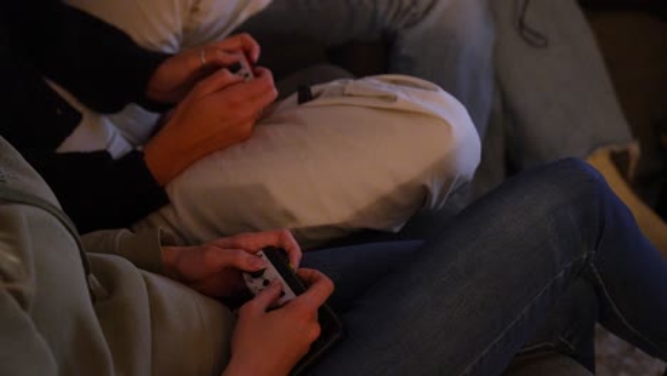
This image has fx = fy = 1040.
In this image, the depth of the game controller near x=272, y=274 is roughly 125 cm.
